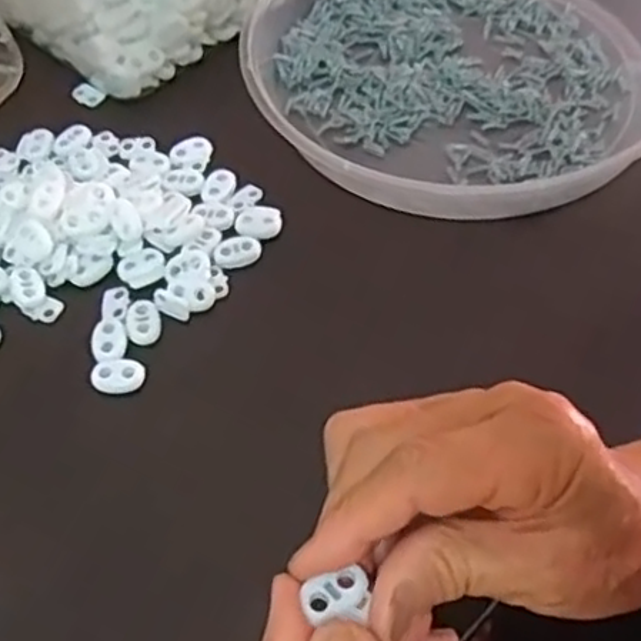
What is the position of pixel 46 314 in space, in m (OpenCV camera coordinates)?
(-0.127, -0.003, 0.401)

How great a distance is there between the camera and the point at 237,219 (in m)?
0.42

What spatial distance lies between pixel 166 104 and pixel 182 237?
10.9cm

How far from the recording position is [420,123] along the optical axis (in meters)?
0.46

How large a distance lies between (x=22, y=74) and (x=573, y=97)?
1.020ft

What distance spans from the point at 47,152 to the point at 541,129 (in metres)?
0.26

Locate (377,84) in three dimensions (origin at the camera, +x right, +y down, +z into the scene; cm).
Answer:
(3.1, -13.0, 47.0)

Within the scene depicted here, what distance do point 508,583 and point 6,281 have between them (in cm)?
27.0

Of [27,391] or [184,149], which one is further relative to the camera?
[184,149]

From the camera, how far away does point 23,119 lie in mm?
480

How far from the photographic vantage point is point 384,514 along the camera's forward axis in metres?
0.24

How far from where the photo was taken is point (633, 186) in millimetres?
407

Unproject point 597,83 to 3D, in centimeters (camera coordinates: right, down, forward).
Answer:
(15.0, -12.8, 46.1)

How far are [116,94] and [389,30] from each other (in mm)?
161

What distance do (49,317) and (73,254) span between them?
0.03 meters

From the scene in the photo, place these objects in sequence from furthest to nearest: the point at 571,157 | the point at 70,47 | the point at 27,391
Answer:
the point at 70,47
the point at 571,157
the point at 27,391

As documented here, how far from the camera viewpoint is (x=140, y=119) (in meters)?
0.47

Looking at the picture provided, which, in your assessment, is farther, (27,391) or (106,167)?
(106,167)

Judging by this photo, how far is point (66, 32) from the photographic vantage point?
0.48 metres

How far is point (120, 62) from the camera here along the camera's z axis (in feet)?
1.55

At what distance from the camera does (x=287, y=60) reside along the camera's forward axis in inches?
19.11

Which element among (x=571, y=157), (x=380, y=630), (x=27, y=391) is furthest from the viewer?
(x=571, y=157)
